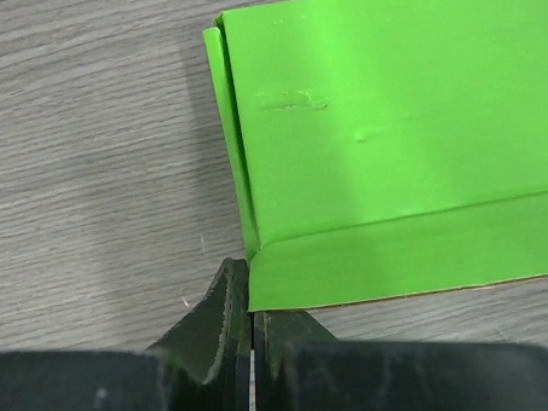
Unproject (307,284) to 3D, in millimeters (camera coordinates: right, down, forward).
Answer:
(8, 19, 112)

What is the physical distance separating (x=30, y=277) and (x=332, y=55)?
0.131 meters

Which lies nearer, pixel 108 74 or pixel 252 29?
pixel 252 29

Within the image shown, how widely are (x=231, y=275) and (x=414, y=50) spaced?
0.085m

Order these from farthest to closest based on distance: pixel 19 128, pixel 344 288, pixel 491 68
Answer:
pixel 19 128, pixel 491 68, pixel 344 288

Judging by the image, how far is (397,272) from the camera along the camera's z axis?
0.372ft

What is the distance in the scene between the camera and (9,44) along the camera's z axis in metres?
0.169

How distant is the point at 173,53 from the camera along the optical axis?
0.567ft

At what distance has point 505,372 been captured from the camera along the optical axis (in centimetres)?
3.3

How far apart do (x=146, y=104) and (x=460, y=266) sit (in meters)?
0.119

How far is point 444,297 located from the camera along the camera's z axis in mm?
180

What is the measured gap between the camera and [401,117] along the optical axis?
0.135 meters

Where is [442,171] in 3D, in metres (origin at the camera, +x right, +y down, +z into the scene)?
(0.045, -0.009, 0.128)

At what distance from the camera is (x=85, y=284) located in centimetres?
17.2

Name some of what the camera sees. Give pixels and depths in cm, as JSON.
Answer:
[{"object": "box", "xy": [417, 132], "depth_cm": 13.3}]

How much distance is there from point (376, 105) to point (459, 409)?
114mm

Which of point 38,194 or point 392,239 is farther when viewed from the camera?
point 38,194

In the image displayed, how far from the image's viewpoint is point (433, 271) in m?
0.114
